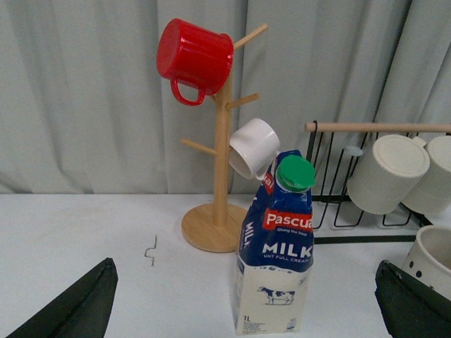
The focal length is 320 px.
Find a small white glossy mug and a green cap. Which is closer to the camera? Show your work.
Small white glossy mug: pixel (254, 143), depth ≈ 46.3 cm
Green cap: pixel (295, 171), depth ≈ 26.5 cm
Compare the depths: 26.5 < 46.3
Closer: green cap
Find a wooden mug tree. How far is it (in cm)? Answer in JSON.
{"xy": [210, 226], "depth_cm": 52.3}
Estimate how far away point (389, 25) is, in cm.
46.9
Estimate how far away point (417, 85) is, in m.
0.505
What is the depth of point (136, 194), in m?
0.630
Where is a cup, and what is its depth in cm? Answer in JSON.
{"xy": [194, 55], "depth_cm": 34.9}
